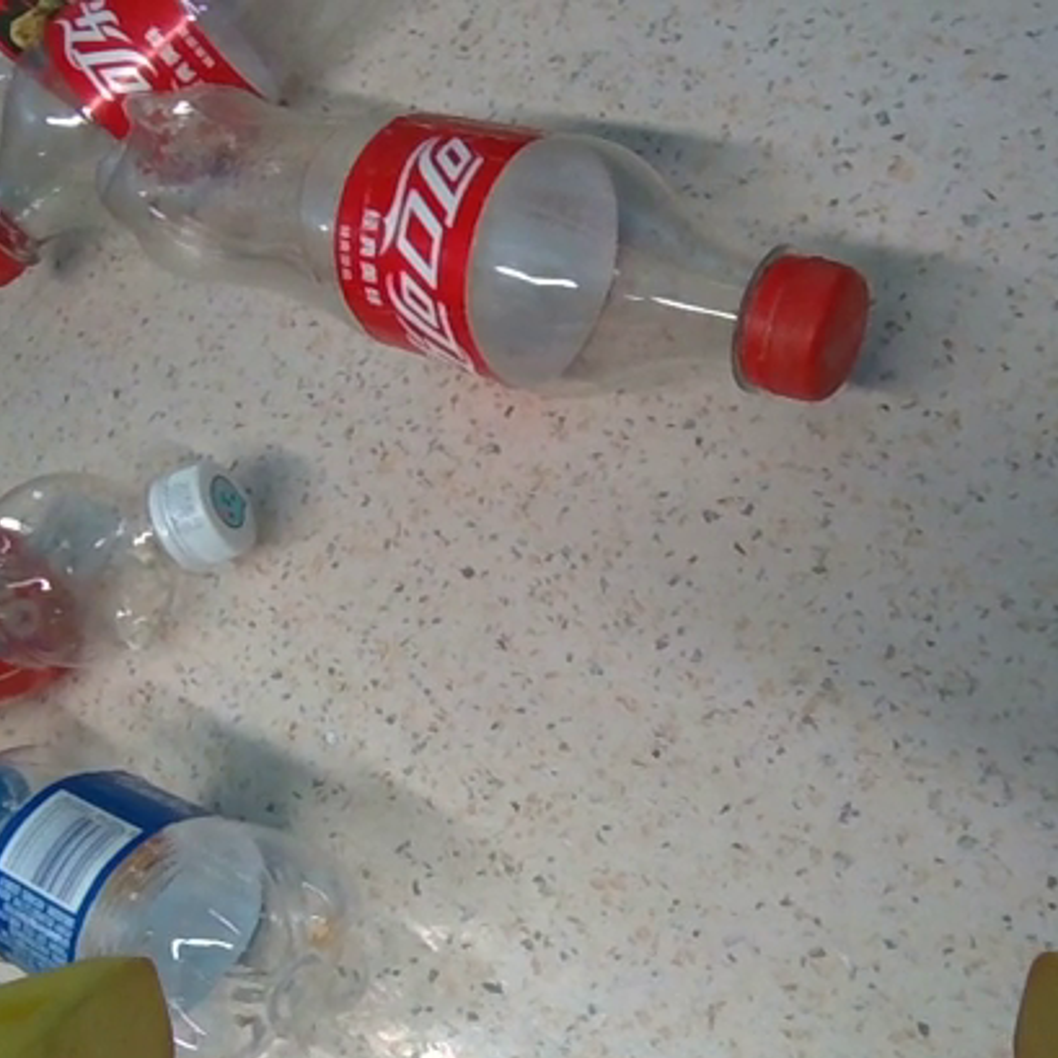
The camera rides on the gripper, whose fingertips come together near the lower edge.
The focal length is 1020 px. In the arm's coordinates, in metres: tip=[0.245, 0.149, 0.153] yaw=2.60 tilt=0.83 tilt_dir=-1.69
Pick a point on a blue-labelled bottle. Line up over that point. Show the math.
Blue-labelled bottle: pixel (107, 893)
Where the gripper would land: (861, 958)
Gap right in the image ≈ -0.162 m
Gap up in the image ≈ 0.015 m
Image right, in the arm's axes = (cos(yaw), sin(yaw)) = (cos(2.60), sin(2.60)) = (-0.857, 0.516)
Image up, in the arm's axes = (-sin(yaw), cos(yaw)) = (-0.516, -0.857)
Move = gap right × image right + gap up × image up = -0.162 × (-0.857, 0.516) + 0.015 × (-0.516, -0.857) = (0.131, -0.096) m
New position = tip + move = (0.245, 0.149) + (0.131, -0.096) = (0.376, 0.053) m
Length of the move = √(0.131² + (-0.096)²) = 0.162 m
Lined up before the move (within 0.02 m)? 0.162 ≥ 0.02, so no
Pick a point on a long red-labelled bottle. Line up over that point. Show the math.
Long red-labelled bottle: pixel (469, 247)
Where the gripper would land: (861, 958)
Gap right in the image ≈ -0.064 m
Gap up in the image ≈ 0.157 m
Image right, in the arm's axes = (cos(yaw), sin(yaw)) = (cos(2.60), sin(2.60)) = (-0.857, 0.516)
Image up, in the arm's axes = (-sin(yaw), cos(yaw)) = (-0.516, -0.857)
Move = gap right × image right + gap up × image up = -0.064 × (-0.857, 0.516) + 0.157 × (-0.516, -0.857) = (-0.026, -0.168) m
New position = tip + move = (0.245, 0.149) + (-0.026, -0.168) = (0.219, -0.019) m
Length of the move = √((-0.026)² + (-0.168)²) = 0.170 m
Lined up before the move (within 0.02 m)? 0.170 ≥ 0.02, so no
